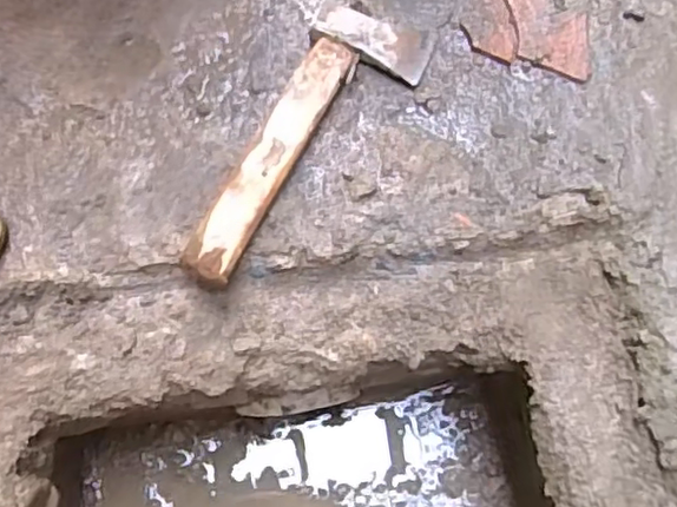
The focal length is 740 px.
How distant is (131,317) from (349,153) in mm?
212

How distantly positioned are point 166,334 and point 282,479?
9.46 inches

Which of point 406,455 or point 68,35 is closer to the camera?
point 68,35

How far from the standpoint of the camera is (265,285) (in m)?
0.570

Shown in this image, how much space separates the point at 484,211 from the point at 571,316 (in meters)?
0.105

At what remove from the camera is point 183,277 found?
567 mm

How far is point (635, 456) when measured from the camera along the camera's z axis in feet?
1.756

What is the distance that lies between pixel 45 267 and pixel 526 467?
0.474 metres

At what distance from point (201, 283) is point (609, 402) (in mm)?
318

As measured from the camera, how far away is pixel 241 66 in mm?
604

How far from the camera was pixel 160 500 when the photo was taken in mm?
719

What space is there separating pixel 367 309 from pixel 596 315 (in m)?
0.175

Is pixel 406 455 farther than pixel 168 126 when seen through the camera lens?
Yes

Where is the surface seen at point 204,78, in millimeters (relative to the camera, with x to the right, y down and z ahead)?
(-110, -144, 598)

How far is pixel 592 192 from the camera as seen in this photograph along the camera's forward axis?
56.8 centimetres

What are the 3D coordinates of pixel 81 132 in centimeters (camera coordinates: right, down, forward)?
(-20.8, -9.8, 59.0)

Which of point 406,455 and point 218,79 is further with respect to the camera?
point 406,455

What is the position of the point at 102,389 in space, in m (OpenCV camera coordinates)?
(-0.176, 0.101, 0.553)

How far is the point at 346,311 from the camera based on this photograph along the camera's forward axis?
572 mm

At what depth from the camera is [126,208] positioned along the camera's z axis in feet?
1.848

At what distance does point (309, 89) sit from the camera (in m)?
0.575
